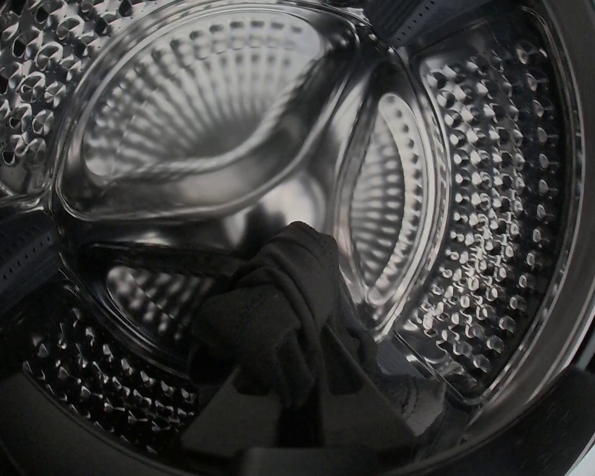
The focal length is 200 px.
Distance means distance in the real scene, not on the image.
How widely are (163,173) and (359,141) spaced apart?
7.61 inches

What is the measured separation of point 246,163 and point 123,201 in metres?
0.127

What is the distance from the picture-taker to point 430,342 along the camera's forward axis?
23.8 cm

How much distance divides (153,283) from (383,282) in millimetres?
300

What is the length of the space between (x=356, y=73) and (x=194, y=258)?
0.836ft

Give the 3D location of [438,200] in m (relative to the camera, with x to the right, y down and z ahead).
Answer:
(0.215, -0.052, 0.262)

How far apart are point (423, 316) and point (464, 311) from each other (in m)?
0.062

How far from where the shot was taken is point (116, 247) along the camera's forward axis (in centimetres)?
15.8

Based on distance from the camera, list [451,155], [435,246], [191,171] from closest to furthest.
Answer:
[191,171]
[451,155]
[435,246]

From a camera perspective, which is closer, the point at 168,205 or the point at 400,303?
the point at 168,205

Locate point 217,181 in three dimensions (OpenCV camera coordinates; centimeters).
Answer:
(-6.5, -4.5, 15.0)

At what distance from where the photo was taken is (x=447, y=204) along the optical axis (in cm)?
25.3

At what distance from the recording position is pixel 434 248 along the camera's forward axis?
0.276m

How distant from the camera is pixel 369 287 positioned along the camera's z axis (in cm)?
26.9

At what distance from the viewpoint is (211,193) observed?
0.151 meters

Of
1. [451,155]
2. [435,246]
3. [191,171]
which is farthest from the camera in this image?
[435,246]

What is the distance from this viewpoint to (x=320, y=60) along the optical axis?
0.161m

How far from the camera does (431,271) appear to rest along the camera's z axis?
0.277 meters

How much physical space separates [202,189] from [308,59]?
0.171 metres

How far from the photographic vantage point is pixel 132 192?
0.148 meters

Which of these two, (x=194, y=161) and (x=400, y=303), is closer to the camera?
(x=194, y=161)

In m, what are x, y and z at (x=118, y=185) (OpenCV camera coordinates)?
(-0.170, -0.045, 0.144)

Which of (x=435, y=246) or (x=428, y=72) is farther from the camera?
(x=435, y=246)
